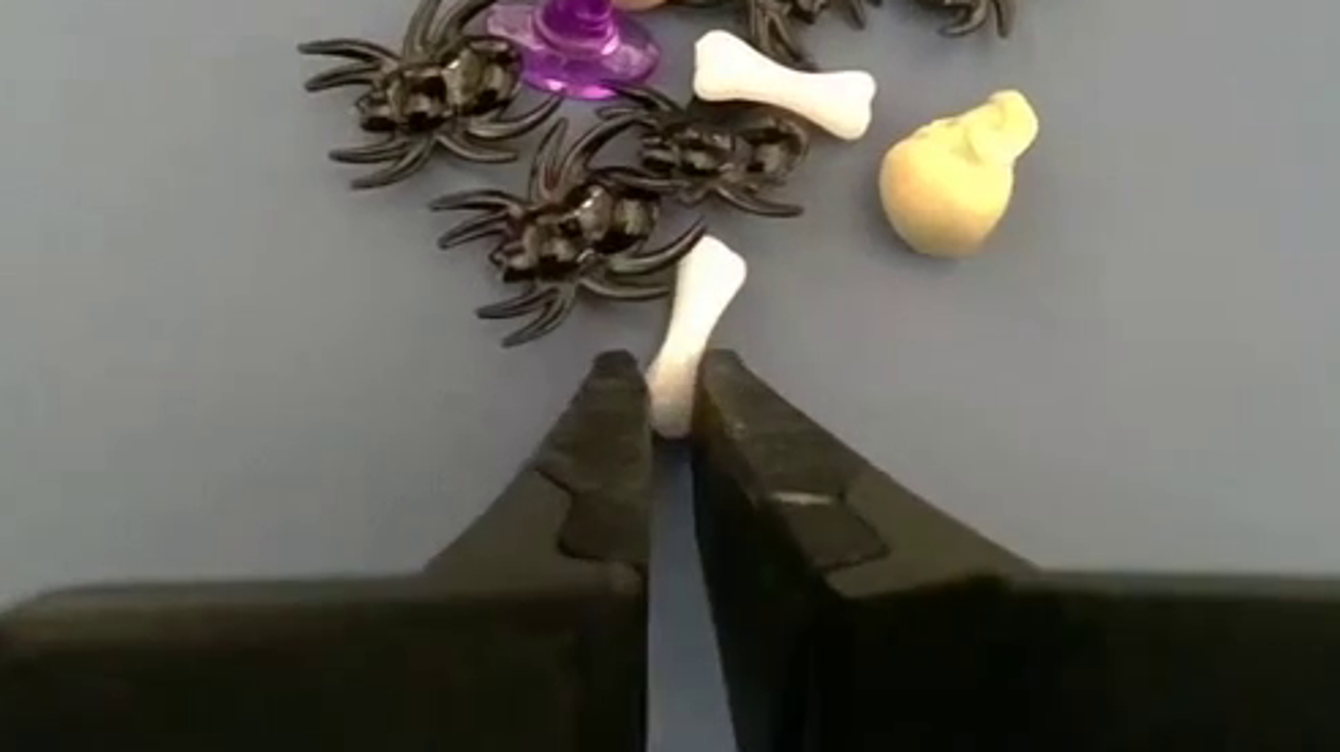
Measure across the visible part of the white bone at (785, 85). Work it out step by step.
Physical span ~ 2.4 cm
Edges: (697, 61), (870, 108)
Span in pixels = sqrt((870 - 697)**2 + (108 - 61)**2) = 179 px
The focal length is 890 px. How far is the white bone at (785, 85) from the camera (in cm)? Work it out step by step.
Depth = focal length * physical span / span in pixels = 890 * 2.4 / 179 = 11.9 cm
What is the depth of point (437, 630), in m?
0.034
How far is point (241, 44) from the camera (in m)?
0.118
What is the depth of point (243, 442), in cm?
10.5
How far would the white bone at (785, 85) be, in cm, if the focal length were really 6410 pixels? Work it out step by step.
Depth = focal length * physical span / span in pixels = 6410 * 2.4 / 179 = 85.9 cm
